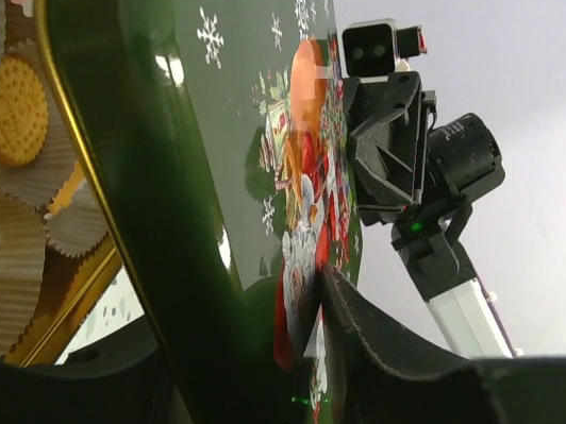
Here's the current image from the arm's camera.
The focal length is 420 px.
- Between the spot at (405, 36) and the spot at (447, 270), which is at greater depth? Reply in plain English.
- Looks like the spot at (447, 270).
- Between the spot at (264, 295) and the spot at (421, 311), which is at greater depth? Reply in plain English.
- Looks like the spot at (421, 311).
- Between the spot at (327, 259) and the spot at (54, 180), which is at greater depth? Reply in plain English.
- Looks like the spot at (54, 180).
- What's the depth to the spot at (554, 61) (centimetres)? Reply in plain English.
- Maybe 59.3 cm.
